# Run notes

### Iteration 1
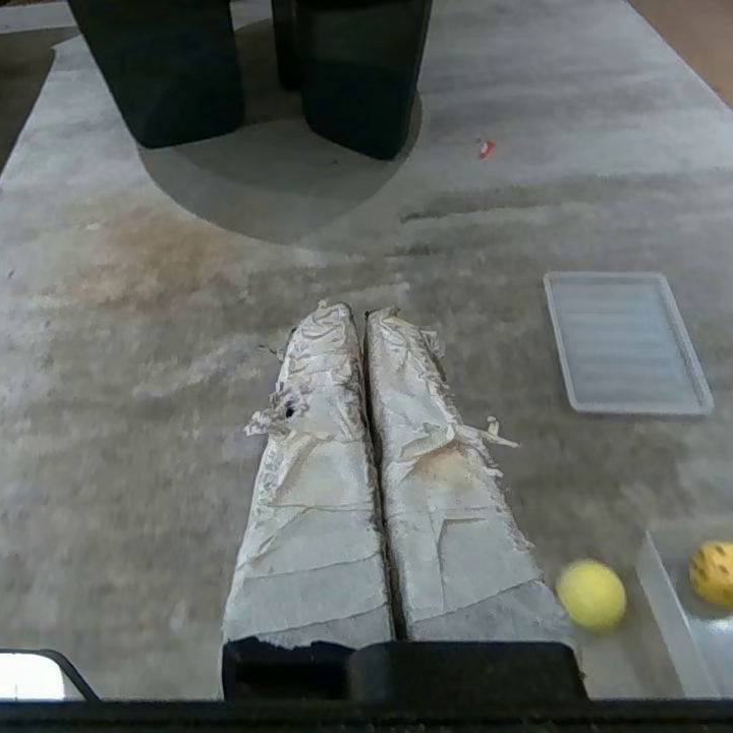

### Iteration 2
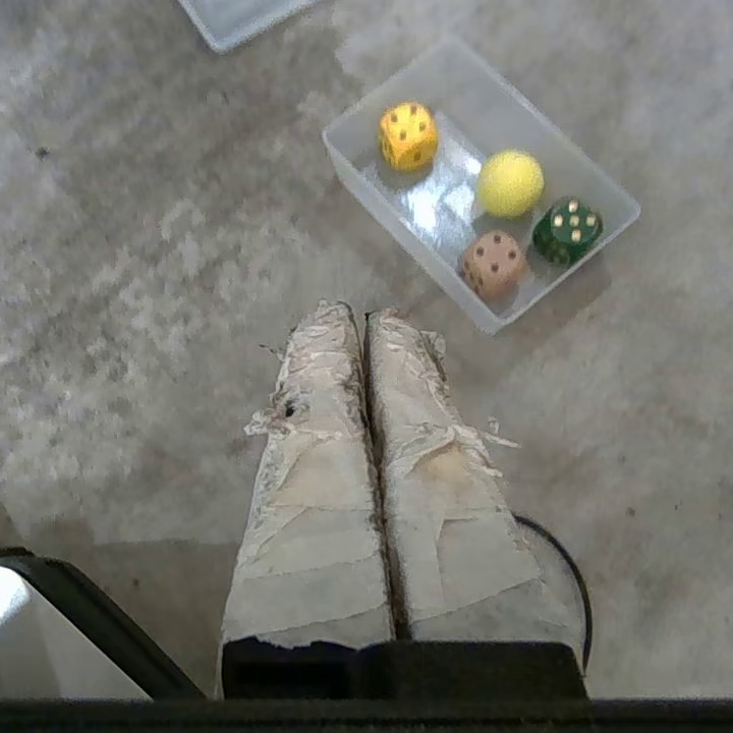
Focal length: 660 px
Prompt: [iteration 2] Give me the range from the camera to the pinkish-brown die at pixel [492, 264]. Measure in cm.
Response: 63.1

